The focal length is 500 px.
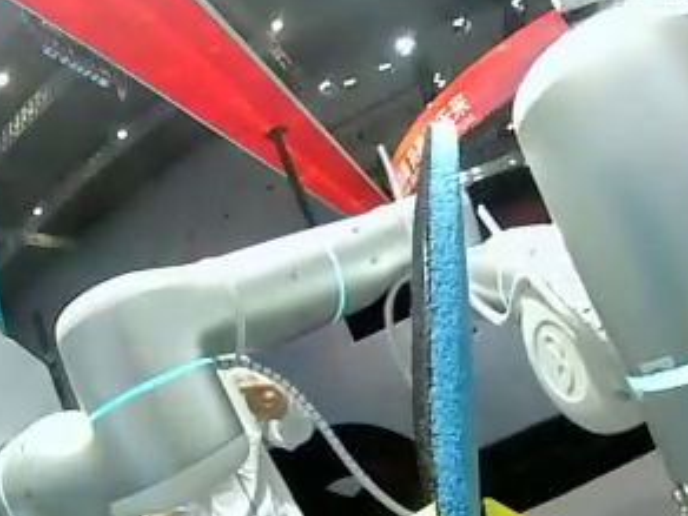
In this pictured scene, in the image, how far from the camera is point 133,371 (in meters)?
0.353

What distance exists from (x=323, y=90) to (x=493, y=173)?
4867 mm

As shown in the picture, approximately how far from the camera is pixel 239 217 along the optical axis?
6.911m

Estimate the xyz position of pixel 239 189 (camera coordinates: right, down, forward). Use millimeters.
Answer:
(-1505, -976, 6975)

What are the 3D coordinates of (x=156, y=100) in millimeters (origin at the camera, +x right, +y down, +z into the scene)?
(-2454, -2015, 5871)

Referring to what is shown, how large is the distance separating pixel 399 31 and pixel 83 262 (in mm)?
5754

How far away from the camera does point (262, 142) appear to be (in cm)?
677.0

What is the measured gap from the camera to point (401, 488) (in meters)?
2.415

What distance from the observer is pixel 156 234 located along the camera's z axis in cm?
707.1

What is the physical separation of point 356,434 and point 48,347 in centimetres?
678.6

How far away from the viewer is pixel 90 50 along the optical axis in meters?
4.854

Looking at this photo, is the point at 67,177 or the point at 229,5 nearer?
the point at 229,5

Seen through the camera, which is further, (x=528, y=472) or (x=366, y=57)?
(x=366, y=57)

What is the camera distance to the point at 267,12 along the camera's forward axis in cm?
556.7

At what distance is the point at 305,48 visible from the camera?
6.179 metres

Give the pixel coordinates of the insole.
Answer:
(448,373)

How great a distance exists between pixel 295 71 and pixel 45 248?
4.924m

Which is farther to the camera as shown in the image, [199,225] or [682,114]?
[199,225]
